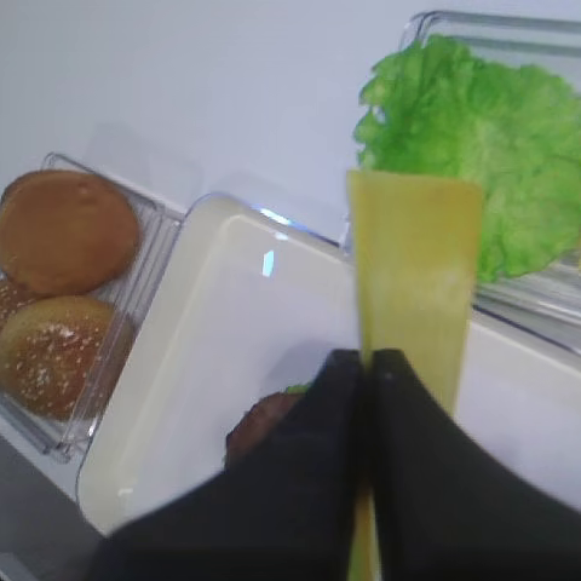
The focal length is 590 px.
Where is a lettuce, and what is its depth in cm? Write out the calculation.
Location: (453, 114)
Endpoints: (391, 54), (580, 235)
Span in the image = sqrt((580 - 391)**2 + (235 - 54)**2) = 262 px
True span ~ 12.8 cm
Distance from the camera = focal length * true span / span in the image = 590 * 12.8 / 262 = 28.8 cm
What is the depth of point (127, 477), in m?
0.438
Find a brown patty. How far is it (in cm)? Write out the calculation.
Location: (65, 233)
Endpoints: (65, 171), (65, 293)
Span in the image = 293 - 171 = 122 px
True span ~ 8.9 cm
Distance from the camera = focal length * true span / span in the image = 590 * 8.9 / 122 = 43.0 cm
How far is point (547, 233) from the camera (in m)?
0.297
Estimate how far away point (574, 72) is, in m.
0.309
